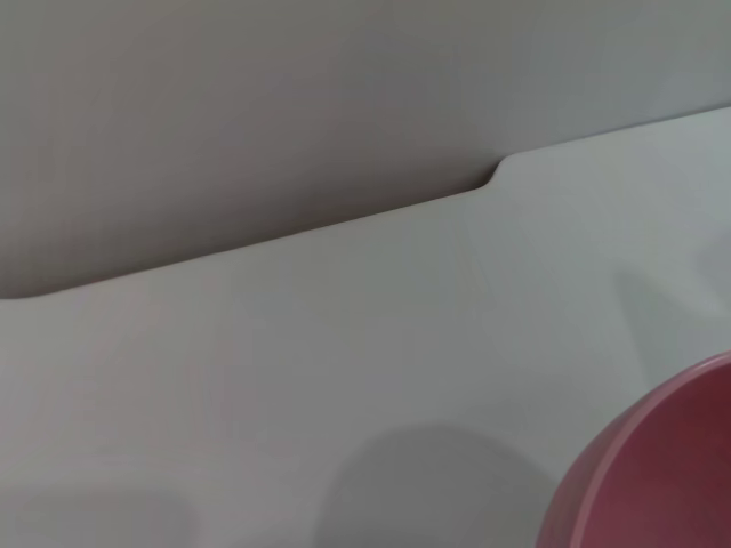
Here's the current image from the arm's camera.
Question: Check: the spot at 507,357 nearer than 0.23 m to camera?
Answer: No

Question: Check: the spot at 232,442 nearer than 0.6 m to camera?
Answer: Yes

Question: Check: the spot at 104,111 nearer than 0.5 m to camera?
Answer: Yes

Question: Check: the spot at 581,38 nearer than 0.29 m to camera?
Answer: No

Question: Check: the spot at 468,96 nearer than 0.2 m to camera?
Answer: No

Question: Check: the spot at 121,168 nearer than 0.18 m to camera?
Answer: No

